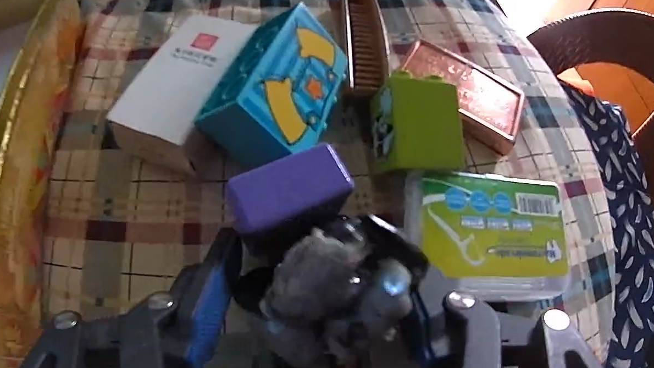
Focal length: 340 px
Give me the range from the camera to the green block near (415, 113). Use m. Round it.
Around 0.13m

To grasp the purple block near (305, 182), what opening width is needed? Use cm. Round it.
Around 2cm

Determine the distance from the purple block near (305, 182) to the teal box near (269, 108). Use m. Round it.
Around 0.03m

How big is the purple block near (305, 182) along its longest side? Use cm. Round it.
Around 4cm

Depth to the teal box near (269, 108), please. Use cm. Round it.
Around 11cm

